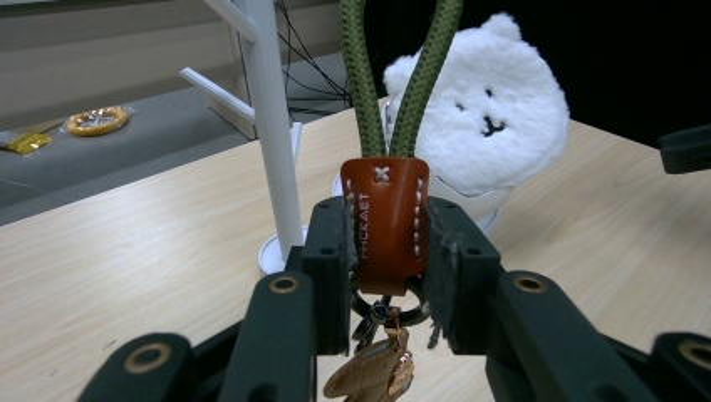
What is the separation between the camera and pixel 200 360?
6.4cm

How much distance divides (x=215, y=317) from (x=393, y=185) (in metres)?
0.229

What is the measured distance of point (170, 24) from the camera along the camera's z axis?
130.4cm

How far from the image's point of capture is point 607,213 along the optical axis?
0.369 m

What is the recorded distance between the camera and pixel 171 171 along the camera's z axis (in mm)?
425

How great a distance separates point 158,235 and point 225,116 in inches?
68.02

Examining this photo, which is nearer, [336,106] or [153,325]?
[153,325]

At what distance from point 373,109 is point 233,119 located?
6.152ft

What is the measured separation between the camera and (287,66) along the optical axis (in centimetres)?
174.7

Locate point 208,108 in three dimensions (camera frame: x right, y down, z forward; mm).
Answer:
(-826, -525, 2041)

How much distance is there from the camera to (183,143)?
1747mm

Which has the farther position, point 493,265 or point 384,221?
point 384,221

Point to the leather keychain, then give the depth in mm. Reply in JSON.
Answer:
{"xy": [384, 226], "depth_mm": 95}

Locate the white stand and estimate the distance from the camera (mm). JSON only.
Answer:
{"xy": [270, 118], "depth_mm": 217}

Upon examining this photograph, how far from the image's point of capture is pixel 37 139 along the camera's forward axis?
67.40 inches

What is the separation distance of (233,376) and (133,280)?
0.990 feet

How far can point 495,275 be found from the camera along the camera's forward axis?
0.075 m

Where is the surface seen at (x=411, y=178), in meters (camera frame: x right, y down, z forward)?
(0.015, -0.006, 0.096)

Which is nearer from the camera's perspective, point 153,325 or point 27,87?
point 153,325
